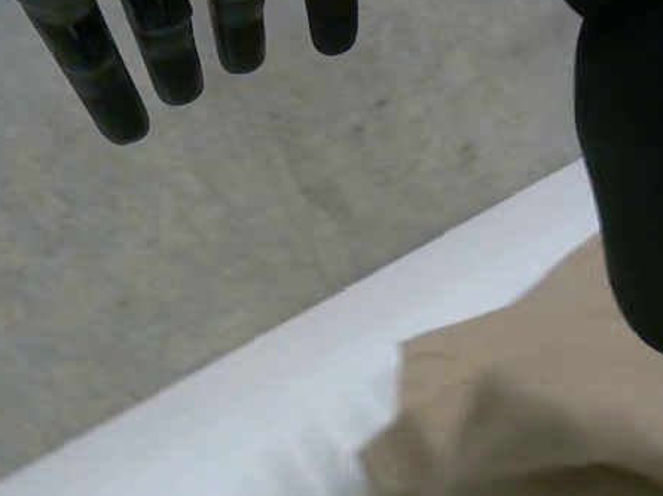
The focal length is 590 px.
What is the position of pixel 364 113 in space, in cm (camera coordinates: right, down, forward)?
(3.8, -14.9, 65.2)

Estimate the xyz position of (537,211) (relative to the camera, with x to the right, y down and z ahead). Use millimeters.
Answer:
(216, -38, 606)

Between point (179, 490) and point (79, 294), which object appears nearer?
point (179, 490)

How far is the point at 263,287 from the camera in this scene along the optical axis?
0.633 m

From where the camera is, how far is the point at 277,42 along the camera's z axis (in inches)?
24.40

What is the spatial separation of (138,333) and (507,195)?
45.2 cm

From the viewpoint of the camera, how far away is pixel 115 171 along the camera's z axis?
58.4 centimetres

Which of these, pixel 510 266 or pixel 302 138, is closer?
pixel 510 266

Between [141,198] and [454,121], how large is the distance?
1.179 ft

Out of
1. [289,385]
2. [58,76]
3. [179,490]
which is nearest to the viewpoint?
[179,490]

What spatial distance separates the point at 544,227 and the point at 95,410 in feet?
1.578

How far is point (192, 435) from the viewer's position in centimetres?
46.1

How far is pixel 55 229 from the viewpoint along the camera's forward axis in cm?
57.2

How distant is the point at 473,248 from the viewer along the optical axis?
0.582 meters

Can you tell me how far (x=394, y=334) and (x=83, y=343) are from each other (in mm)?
322

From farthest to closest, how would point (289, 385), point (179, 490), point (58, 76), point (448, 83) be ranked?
point (448, 83), point (58, 76), point (289, 385), point (179, 490)

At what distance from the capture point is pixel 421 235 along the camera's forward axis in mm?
680

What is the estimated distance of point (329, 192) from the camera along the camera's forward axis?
0.647m

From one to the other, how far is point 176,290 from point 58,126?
0.192m

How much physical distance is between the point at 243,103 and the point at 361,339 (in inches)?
11.17

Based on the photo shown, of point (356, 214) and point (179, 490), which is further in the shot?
point (356, 214)

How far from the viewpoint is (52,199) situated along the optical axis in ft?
1.869

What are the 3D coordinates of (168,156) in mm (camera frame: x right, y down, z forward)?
(-163, -92, 597)
